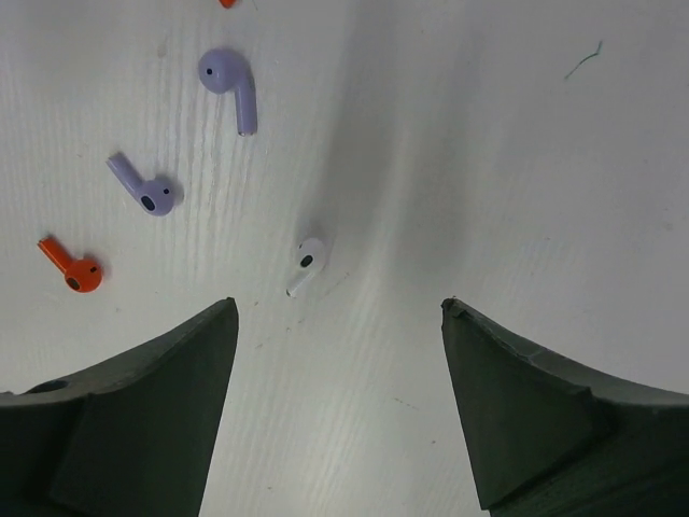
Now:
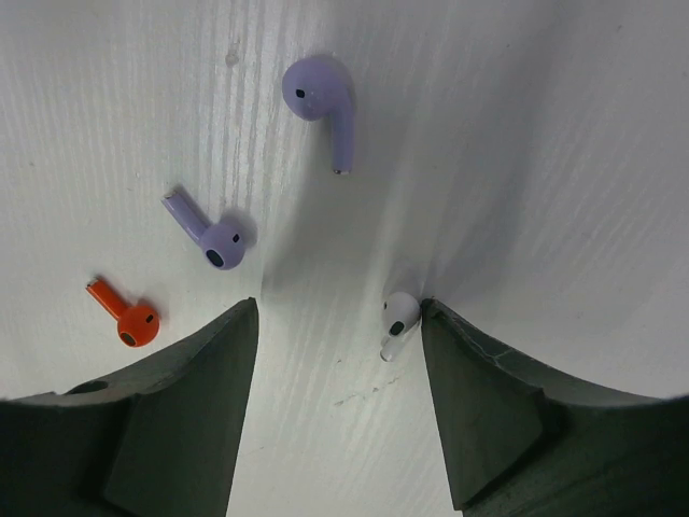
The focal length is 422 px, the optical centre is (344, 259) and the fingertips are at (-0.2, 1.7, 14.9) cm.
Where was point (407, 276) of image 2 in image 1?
[315, 225]
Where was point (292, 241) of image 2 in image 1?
[212, 194]
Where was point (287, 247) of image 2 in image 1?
[209, 199]
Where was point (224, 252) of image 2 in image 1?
[156, 199]
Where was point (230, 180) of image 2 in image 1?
[162, 146]
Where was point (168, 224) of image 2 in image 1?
[111, 184]
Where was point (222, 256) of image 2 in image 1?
[154, 202]
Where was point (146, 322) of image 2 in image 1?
[91, 272]
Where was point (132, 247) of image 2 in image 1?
[80, 205]
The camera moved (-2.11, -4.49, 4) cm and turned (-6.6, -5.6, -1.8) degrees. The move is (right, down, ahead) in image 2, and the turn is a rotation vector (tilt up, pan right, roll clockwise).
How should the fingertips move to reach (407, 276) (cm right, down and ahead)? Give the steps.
Same point in image 1: (315, 225)
Lens distortion: small
Without the rotation = (315, 225) rotated by (6.6, 5.6, 1.8) degrees = (358, 175)
Parallax in y = 175 - 276 = -101 px
Pixels from centre = 175 - 259 = -84 px
Depth = (focal length * move down - pixels from centre * move ahead) / parallax = (422 * (-4.49) - (-84) * 4) / (-101) = (-1894.78 - (-336)) / (-101) = -1558.78 / (-101) = 15.4 cm
Right of the camera = (x - centre x) * depth / focal length = (407 - 344) * 15.4 / 422 = 2.3 cm
Down from the camera = (y - centre y) * depth / focal length = (276 - 259) * 15.4 / 422 = 0.6 cm
From the fingertips = (right, down, depth) - fingertips = (2.3, 0.6, 15.4) - (-0.2, 1.7, 14.9) = (2.5, -1.1, 0.5) cm
If I closed now, would that point be between the fingertips? maybe
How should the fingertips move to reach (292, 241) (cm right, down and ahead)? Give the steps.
Same point in image 1: (212, 194)
Lens distortion: small
Without the rotation = (212, 194) rotated by (6.6, 5.6, 1.8) degrees = (256, 142)
Parallax in y = 142 - 241 = -99 px
Pixels from centre = 142 - 259 = -117 px
Depth = (focal length * move down - pixels from centre * move ahead) / parallax = (422 * (-4.49) - (-117) * 4) / (-99) = (-1894.78 - (-468)) / (-99) = -1426.78 / (-99) = 14.4 cm
Right of the camera = (x - centre x) * depth / focal length = (292 - 344) * 14.4 / 422 = -1.8 cm
Down from the camera = (y - centre y) * depth / focal length = (241 - 259) * 14.4 / 422 = -0.6 cm
From the fingertips = (right, down, depth) - fingertips = (-1.8, -0.6, 14.4) - (-0.2, 1.7, 14.9) = (-1.6, -2.3, -0.5) cm
If I closed now, would that point be between the fingertips? no
